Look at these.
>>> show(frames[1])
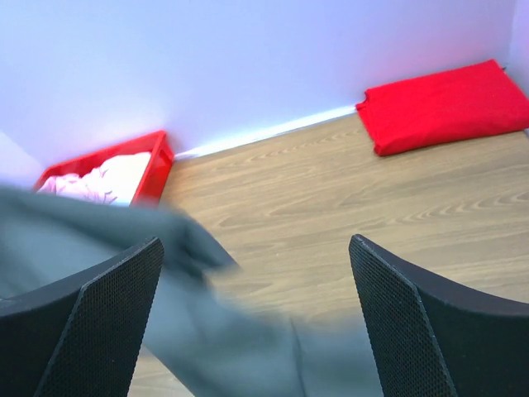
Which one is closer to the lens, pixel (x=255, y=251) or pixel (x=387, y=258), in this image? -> pixel (x=387, y=258)
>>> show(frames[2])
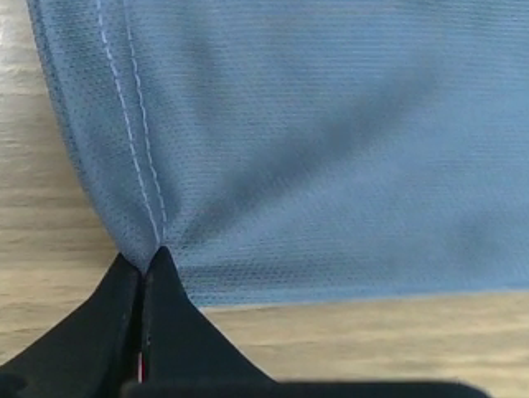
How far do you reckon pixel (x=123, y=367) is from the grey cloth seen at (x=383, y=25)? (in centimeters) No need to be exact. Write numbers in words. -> ten centimetres
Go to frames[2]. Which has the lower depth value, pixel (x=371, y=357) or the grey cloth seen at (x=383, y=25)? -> the grey cloth seen at (x=383, y=25)
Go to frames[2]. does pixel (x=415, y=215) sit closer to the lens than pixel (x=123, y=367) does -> no
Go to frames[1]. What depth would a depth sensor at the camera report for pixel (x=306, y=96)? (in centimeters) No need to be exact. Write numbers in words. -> seventy-three centimetres
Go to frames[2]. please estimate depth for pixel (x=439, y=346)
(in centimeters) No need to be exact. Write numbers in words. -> twenty centimetres
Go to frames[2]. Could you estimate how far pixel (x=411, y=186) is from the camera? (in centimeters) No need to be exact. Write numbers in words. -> seventeen centimetres
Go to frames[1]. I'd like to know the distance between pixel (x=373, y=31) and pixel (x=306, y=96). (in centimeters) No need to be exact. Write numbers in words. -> eighteen centimetres
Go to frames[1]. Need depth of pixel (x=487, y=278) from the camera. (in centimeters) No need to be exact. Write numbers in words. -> forty-one centimetres
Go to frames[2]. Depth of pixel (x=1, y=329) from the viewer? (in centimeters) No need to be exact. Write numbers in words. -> sixteen centimetres
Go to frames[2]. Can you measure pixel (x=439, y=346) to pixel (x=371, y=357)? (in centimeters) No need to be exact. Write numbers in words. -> two centimetres
